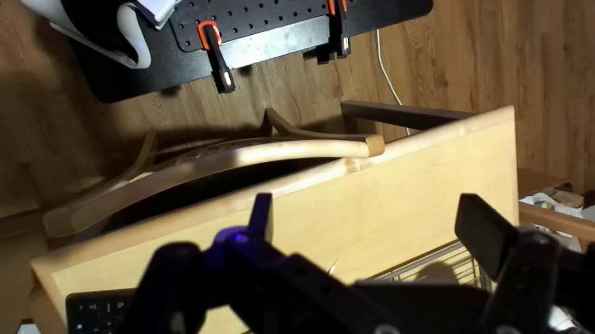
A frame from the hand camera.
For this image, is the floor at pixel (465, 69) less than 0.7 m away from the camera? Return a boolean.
False
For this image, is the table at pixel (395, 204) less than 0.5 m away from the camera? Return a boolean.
False
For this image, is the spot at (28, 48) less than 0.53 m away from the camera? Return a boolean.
False
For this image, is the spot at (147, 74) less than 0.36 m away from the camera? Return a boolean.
False
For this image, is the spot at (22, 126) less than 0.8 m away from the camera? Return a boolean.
False
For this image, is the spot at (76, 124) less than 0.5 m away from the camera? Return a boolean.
False
